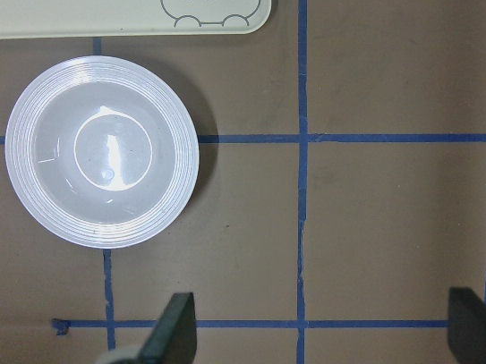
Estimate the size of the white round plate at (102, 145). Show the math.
Actual span ≈ 21.8 cm
Edges: (5, 152), (198, 152)
Span in the image = 198 - 5 = 193 px
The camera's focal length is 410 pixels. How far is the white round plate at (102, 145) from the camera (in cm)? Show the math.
Distance from the camera = focal length · actual span / span in the image = 410 · 21.8 / 193 = 46.3 cm
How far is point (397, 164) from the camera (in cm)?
50.4
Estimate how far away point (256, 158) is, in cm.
50.2
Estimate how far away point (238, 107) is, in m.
0.495
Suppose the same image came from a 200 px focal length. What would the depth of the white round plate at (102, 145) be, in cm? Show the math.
Distance from the camera = focal length · actual span / span in the image = 200 · 21.8 / 193 = 22.6 cm
